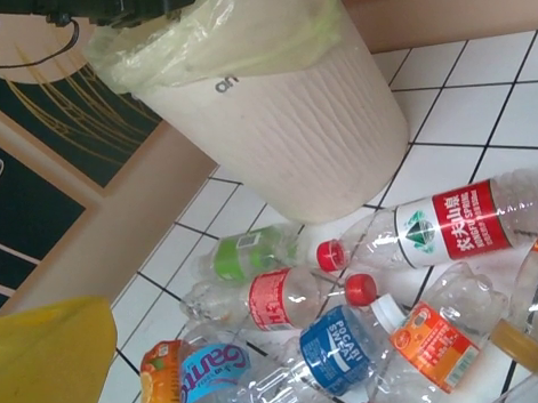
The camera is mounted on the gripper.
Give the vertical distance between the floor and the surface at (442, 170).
0.0 centimeters

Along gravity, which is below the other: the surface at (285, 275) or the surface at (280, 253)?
the surface at (280, 253)

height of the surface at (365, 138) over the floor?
7.3 centimeters

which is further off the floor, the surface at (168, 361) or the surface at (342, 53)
the surface at (342, 53)

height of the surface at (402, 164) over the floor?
0.0 centimeters

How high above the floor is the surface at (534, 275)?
4.8 centimeters

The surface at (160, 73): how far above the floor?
27.4 centimeters

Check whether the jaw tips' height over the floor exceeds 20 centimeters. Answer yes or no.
yes

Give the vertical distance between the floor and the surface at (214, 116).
20.8 centimeters

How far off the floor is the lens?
36.8 centimeters

